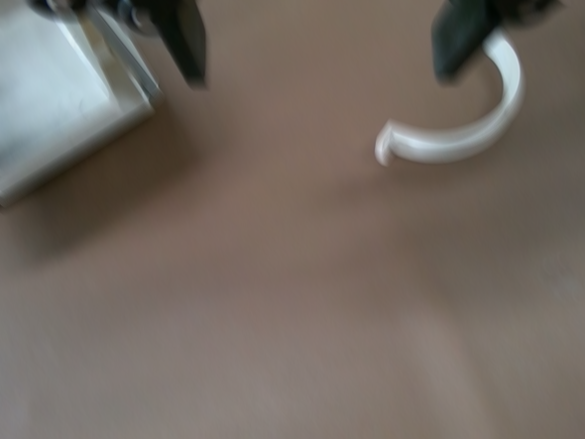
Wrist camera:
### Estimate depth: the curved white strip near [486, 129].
37 cm.

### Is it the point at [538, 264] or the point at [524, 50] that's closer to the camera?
The point at [538, 264].

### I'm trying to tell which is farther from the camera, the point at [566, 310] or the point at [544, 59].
The point at [544, 59].

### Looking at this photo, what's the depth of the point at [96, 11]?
37 cm.

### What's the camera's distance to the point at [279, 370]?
35 cm.

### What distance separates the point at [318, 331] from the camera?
35 cm.

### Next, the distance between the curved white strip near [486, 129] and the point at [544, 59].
11 cm.

